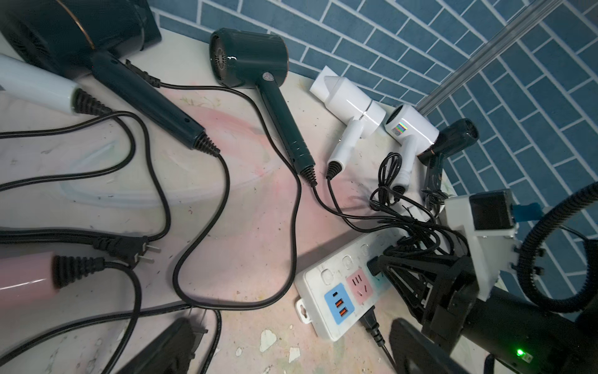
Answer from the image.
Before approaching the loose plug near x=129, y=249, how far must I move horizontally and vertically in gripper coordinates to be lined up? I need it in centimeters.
left 14.7 centimeters, down 3.4 centimeters
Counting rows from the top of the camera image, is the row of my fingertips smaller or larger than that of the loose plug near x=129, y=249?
larger
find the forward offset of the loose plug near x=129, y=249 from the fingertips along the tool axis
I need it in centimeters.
8.8 centimeters
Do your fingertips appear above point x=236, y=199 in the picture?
no
